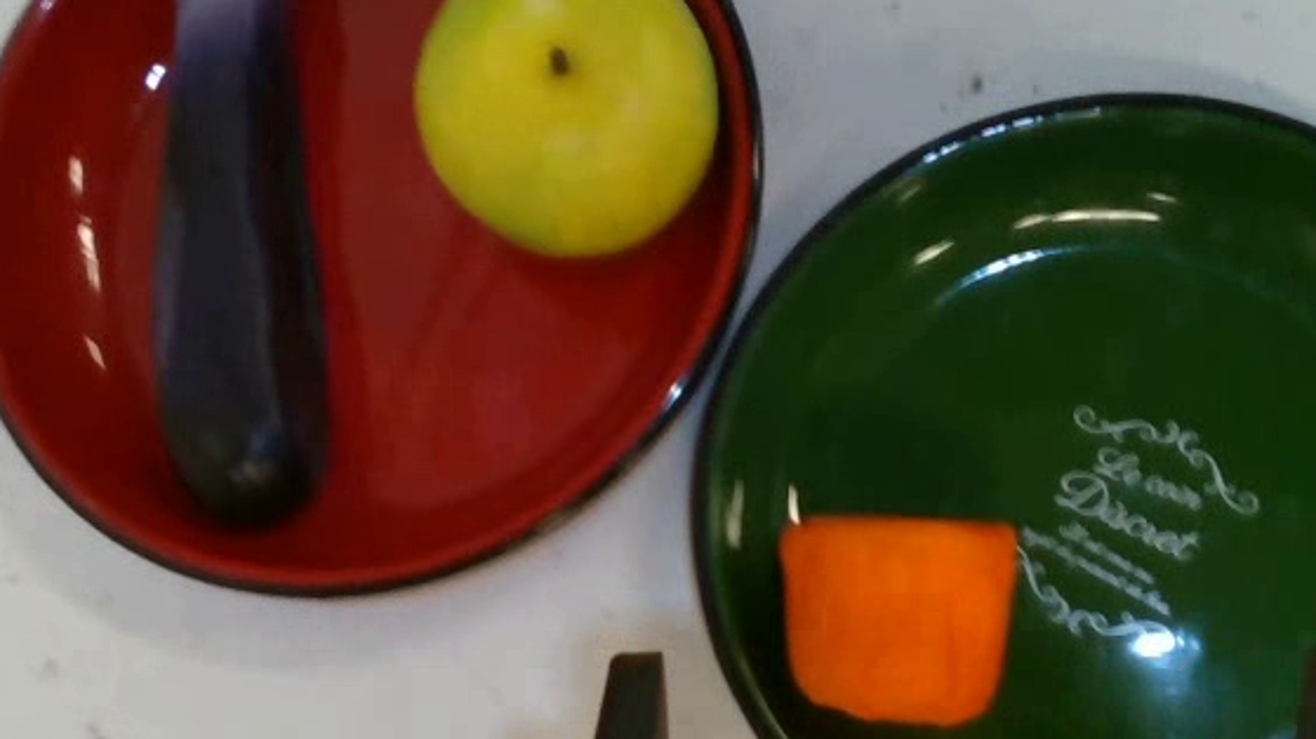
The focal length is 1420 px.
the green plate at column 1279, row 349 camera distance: 40.1 cm.
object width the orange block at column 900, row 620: 5.6 cm.
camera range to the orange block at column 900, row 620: 34.6 cm.
